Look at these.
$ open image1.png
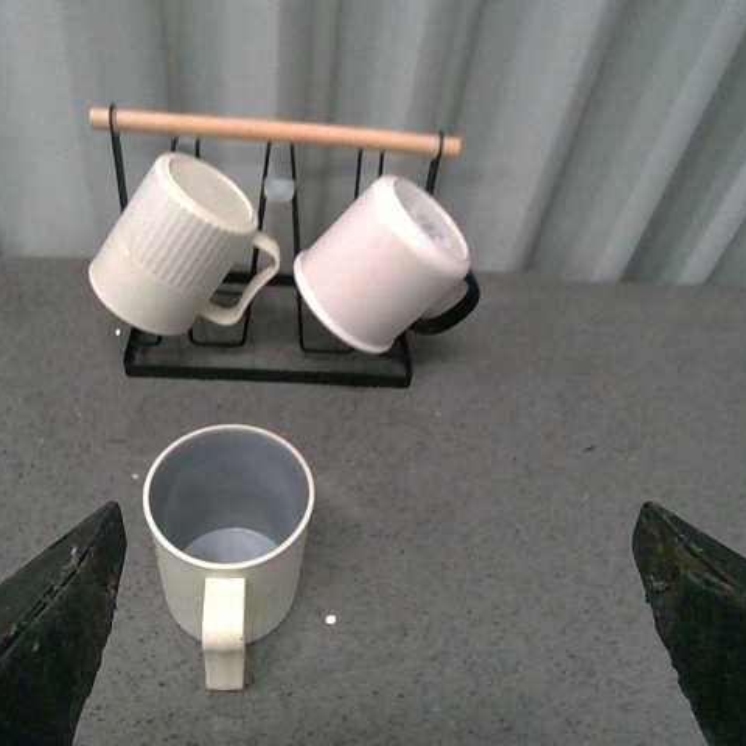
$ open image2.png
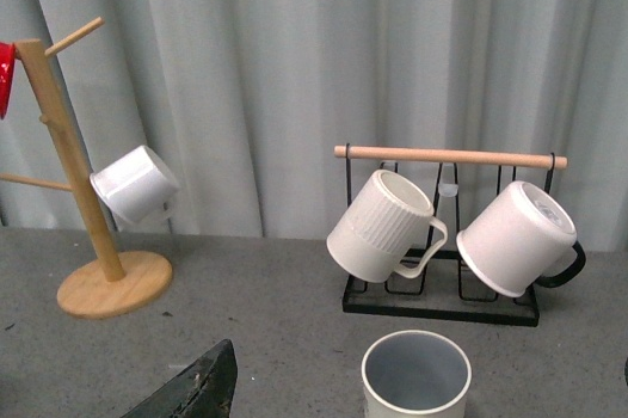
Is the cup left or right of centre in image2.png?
right

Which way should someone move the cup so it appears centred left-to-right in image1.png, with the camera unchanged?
right

